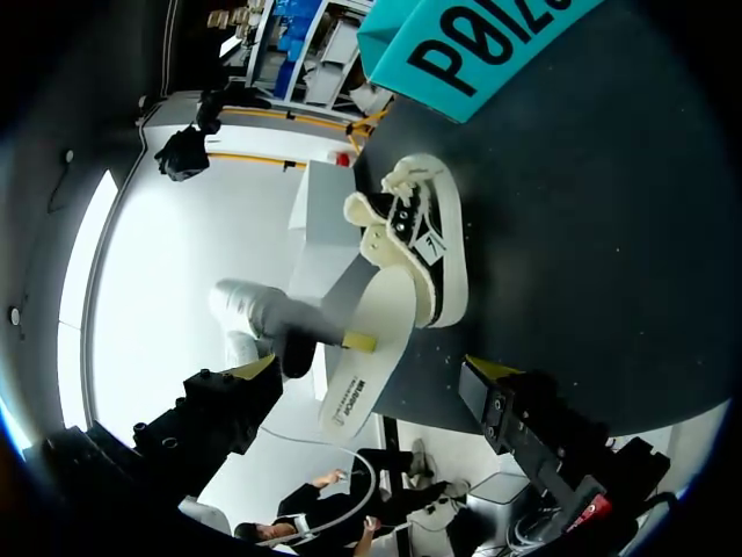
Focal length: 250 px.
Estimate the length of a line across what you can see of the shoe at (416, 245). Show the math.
Actual span ≈ 12.6 cm
Edge pixels: (375, 264), (462, 226)
Span in the image = √((462 - 375)² + (264 - 226)²) = 95 px
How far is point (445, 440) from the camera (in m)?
1.142
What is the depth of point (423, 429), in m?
1.328
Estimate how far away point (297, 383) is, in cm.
156.0
